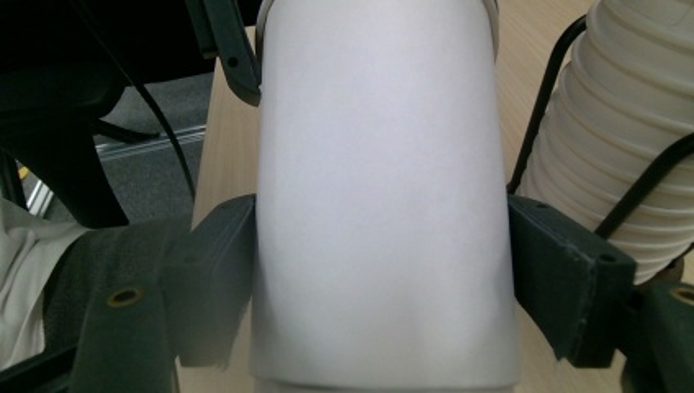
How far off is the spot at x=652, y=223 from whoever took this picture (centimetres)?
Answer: about 15.5 centimetres
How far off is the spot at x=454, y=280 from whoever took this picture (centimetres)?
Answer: about 6.6 centimetres
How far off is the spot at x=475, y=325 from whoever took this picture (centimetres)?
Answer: about 6.7 centimetres
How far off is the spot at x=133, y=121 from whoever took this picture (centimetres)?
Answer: about 152.6 centimetres
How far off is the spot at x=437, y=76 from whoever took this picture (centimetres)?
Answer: about 7.3 centimetres
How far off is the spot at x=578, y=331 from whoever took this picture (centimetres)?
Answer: about 6.5 centimetres
